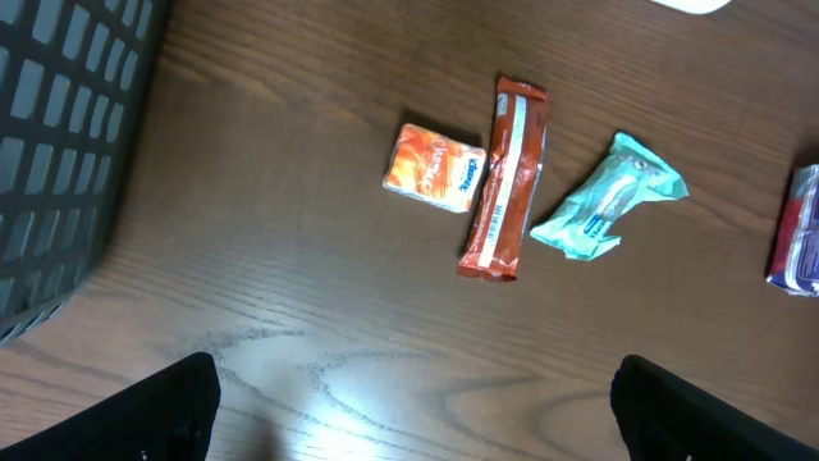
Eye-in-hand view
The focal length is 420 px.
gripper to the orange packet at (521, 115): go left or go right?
Right!
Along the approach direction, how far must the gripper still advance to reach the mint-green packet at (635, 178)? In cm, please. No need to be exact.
Around 26 cm forward.
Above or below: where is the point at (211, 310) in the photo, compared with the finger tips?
In the photo, the point at (211, 310) is above the finger tips.
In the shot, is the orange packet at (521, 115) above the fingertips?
Yes.
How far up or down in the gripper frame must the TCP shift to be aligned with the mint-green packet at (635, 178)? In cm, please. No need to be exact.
You'd move 4 cm down.
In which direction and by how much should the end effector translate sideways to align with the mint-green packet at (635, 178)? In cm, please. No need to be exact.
Should be 19 cm to the right.
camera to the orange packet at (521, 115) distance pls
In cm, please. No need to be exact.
That's 35 cm.
